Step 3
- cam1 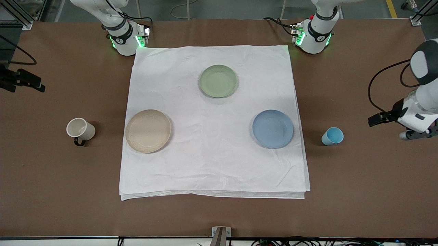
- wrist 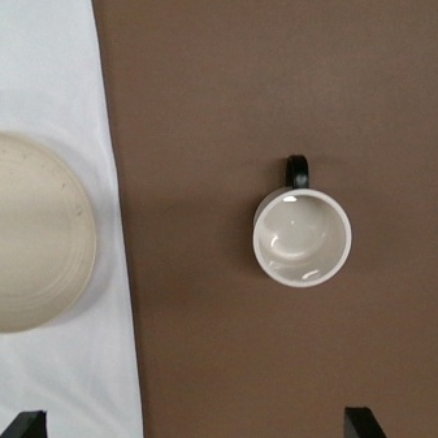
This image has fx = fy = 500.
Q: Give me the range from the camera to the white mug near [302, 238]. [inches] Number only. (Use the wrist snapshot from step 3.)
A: 22.4
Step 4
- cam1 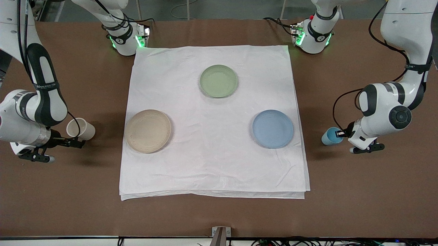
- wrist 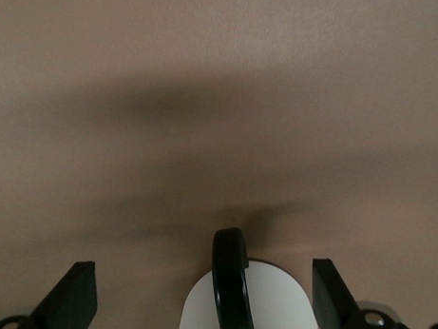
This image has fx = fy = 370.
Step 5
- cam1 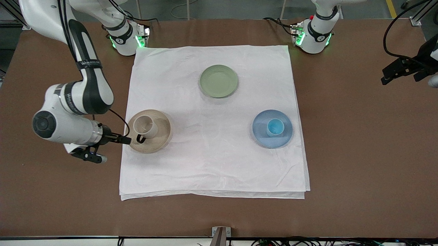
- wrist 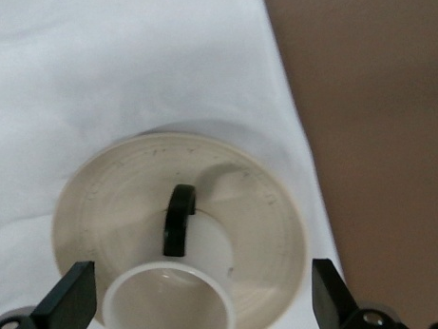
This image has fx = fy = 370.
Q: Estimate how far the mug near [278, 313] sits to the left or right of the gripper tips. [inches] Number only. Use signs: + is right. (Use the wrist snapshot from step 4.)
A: 1.5
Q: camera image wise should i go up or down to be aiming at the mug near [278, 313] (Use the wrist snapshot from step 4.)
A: down
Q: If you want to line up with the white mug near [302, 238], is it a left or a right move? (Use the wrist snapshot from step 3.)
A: right
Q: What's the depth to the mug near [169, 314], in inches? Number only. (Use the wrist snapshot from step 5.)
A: 13.0
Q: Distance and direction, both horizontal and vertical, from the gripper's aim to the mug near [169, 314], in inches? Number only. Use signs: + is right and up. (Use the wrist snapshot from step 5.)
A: (-1.6, -4.8)
